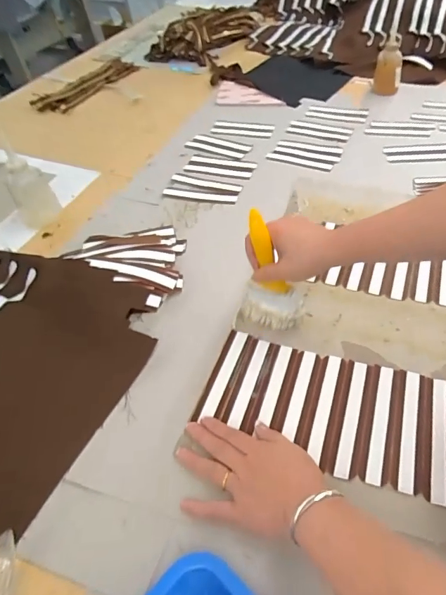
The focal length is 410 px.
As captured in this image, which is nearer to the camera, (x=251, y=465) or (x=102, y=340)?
(x=251, y=465)

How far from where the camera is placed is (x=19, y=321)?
0.603 meters

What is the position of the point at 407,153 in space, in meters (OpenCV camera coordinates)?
(0.381, -0.298, 0.791)

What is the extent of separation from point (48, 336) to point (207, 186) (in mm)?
393

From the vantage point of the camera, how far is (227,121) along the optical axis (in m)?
0.938

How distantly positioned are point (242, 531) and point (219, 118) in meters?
0.849

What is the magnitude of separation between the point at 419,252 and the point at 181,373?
0.313m

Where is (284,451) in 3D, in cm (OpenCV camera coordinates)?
(6.6, 16.1, 43.5)

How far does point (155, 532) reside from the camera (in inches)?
16.10

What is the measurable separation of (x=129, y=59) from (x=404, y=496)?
4.146 ft

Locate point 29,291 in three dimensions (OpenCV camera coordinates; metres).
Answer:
(-0.275, -0.011, 0.625)

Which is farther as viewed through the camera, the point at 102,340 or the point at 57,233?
the point at 57,233

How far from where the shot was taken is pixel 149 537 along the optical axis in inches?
16.03

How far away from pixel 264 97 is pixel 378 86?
29.1cm

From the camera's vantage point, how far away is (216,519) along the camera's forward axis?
40.6cm

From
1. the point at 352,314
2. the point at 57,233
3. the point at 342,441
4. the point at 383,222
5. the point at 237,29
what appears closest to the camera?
the point at 383,222

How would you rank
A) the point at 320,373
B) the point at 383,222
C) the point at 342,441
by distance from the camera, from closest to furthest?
1. the point at 383,222
2. the point at 342,441
3. the point at 320,373

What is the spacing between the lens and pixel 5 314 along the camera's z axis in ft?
2.018

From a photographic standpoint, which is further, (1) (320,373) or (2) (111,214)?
(2) (111,214)

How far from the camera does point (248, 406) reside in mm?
485

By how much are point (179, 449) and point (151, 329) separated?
169 mm

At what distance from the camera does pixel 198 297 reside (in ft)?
1.978

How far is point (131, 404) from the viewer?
1.647 feet
